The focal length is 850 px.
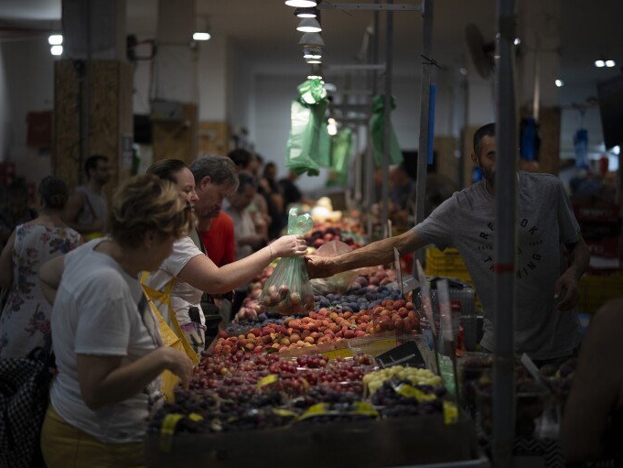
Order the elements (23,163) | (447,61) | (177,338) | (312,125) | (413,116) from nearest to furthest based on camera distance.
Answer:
(177,338) → (312,125) → (23,163) → (447,61) → (413,116)

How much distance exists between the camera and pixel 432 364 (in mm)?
3383

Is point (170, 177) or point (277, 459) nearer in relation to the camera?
point (277, 459)

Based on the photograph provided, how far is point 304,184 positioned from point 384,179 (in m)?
26.2

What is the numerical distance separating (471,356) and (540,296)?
41.5 inches

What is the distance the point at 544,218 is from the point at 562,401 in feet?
4.68

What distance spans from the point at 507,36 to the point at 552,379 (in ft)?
3.60

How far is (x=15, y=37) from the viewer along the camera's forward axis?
1770 centimetres

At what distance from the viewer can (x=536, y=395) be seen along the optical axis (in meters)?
2.63

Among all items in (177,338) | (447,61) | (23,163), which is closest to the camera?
(177,338)

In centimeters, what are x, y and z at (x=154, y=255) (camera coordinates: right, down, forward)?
(-50, 7, 272)

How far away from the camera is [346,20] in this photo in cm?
1694

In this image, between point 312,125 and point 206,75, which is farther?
point 206,75

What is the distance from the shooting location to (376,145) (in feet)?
26.9

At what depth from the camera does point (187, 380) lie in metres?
2.84

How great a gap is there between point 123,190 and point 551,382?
149 cm

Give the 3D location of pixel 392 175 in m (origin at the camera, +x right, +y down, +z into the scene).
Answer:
(1.19, -0.86, 12.51)

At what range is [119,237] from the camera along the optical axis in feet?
8.82

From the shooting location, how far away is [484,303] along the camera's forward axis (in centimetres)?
403

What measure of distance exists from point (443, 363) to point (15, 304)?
338 cm

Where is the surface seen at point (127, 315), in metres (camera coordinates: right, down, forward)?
(-0.57, 0.25, 2.63)

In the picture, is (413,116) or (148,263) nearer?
(148,263)

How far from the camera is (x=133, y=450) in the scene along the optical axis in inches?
109
